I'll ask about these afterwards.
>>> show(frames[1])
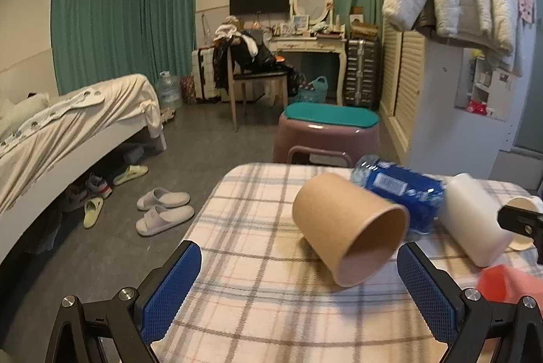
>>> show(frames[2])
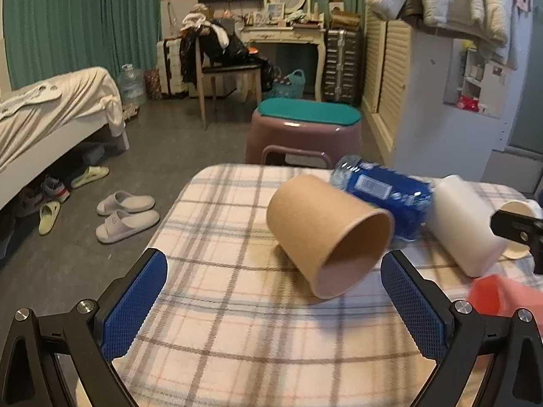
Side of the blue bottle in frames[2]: right.
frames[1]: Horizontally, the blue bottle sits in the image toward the right.
